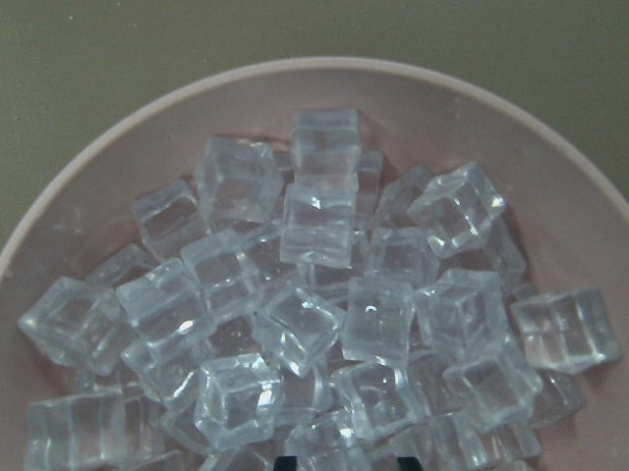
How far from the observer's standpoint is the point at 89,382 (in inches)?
6.02

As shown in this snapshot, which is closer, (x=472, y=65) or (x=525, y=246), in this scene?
(x=525, y=246)

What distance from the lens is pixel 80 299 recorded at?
0.481ft

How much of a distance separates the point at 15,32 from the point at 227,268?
189 mm

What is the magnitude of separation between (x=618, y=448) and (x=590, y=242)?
0.068 m

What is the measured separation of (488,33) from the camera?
0.232 metres

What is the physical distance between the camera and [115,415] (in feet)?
0.503

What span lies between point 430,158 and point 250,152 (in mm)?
64

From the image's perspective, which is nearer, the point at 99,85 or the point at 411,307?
the point at 411,307

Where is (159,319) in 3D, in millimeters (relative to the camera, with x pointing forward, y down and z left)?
(150, 27, 51)

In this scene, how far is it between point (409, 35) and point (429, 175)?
0.102 metres

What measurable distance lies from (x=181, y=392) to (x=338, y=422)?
55 mm

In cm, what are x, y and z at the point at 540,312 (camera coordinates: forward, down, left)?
(15.4, 2.5, -7.6)

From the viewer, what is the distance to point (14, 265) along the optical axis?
0.134 m

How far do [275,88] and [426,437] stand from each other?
0.128 meters

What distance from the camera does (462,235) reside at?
0.158 m

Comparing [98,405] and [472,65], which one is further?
[472,65]

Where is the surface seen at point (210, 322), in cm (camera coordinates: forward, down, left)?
(15.5, 2.9, 3.5)

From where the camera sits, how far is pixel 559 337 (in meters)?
0.151

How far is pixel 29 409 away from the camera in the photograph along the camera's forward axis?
145 millimetres

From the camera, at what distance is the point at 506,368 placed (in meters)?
0.149
